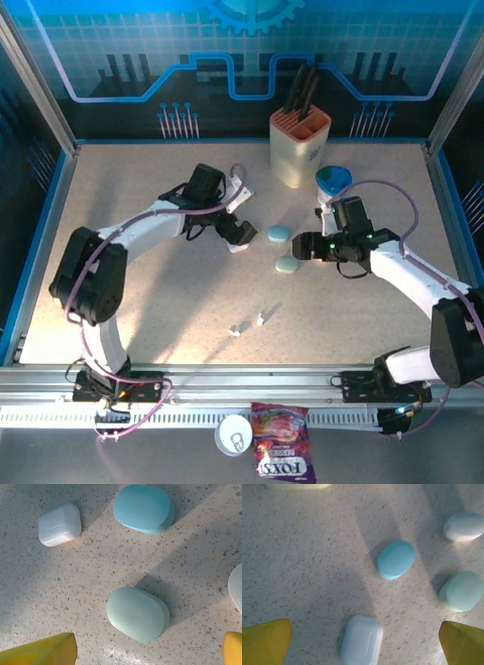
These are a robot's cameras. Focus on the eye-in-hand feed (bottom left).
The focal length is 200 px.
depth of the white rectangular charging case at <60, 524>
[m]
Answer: 0.222 meters
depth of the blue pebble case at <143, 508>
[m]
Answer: 0.175 meters
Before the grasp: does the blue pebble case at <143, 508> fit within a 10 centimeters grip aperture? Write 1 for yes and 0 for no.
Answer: 1
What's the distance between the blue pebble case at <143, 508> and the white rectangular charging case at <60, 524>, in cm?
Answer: 10.6 centimeters
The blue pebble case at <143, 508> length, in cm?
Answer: 6.1 centimeters
